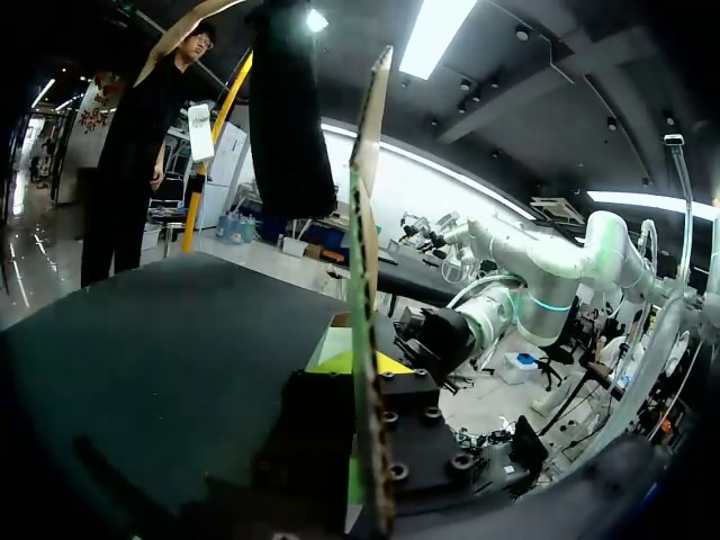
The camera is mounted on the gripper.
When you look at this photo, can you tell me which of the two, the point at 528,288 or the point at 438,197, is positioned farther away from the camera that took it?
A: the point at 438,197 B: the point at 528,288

A

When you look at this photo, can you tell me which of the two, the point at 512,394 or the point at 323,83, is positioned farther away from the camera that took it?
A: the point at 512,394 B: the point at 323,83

B

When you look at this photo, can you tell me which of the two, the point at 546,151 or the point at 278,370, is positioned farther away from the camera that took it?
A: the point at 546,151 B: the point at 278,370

A

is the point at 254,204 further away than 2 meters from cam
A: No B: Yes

B

